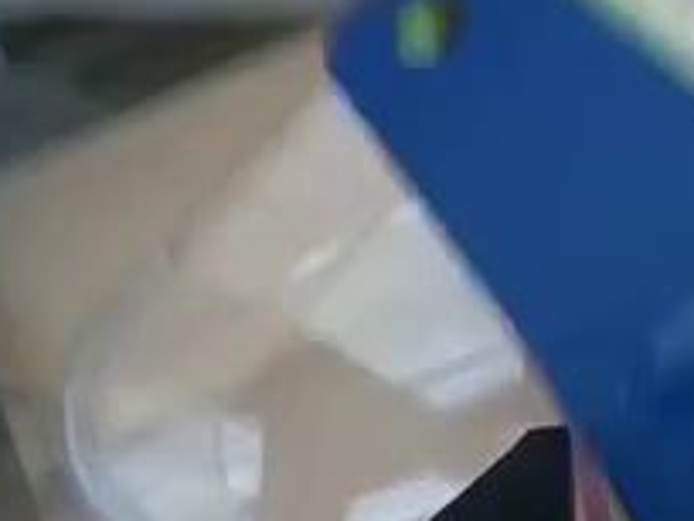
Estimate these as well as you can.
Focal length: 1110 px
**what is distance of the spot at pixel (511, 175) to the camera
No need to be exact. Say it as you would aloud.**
twelve centimetres

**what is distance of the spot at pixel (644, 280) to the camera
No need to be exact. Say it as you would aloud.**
eleven centimetres

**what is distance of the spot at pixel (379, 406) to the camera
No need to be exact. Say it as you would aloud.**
twenty centimetres

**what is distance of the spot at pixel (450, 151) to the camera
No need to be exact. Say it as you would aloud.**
thirteen centimetres

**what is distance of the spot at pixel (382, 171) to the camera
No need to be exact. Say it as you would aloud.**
twenty-one centimetres

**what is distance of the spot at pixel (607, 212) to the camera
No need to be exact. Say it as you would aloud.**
twelve centimetres

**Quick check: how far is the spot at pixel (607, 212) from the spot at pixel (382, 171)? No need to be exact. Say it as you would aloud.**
nine centimetres

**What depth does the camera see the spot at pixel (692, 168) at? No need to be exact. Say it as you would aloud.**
eleven centimetres

